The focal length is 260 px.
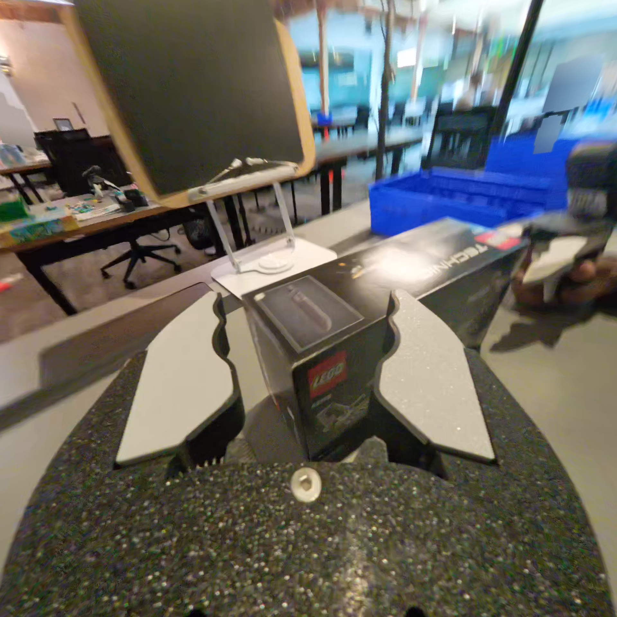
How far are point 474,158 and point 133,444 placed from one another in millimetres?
3045

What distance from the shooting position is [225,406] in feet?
0.227

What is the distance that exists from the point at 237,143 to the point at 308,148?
156 mm

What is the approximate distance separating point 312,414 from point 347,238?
496mm

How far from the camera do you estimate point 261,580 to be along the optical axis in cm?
3.9

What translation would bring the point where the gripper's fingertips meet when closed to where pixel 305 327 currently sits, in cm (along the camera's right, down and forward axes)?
(-0.1, 2.2, 2.9)

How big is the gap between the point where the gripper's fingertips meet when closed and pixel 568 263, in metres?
0.305

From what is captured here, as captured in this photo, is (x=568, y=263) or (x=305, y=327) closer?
(x=305, y=327)

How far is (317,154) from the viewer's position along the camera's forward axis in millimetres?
2063

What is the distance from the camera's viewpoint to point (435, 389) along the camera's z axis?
73 mm

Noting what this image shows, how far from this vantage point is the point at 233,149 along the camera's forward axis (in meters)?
0.432

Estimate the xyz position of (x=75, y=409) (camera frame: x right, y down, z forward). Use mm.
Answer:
(-270, 117, 300)

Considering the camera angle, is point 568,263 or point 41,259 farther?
point 41,259

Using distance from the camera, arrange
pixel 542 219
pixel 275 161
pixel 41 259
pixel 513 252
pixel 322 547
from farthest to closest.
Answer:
pixel 41 259
pixel 275 161
pixel 542 219
pixel 513 252
pixel 322 547

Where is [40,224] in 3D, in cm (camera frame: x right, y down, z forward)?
(-113.7, -35.5, 109.8)

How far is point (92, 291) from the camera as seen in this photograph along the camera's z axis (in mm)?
2102

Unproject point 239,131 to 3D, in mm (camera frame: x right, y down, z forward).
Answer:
(-115, -296, 432)

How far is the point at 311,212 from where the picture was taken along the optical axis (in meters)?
3.199

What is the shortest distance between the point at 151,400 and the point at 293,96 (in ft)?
1.904

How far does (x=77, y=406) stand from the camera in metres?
0.304

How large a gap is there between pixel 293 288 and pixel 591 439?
0.999 feet

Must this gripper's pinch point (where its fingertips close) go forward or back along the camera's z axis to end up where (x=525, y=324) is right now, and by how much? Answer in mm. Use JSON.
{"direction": "forward", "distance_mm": 210}

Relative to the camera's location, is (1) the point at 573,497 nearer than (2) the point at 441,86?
Yes

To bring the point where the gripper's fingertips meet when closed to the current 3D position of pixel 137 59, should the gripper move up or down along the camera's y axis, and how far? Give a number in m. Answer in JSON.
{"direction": "up", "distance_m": 0.316}

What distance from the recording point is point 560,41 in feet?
13.317

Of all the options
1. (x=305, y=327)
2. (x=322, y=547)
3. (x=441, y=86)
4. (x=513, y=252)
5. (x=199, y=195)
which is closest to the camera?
(x=322, y=547)

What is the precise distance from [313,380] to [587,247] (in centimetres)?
33.3
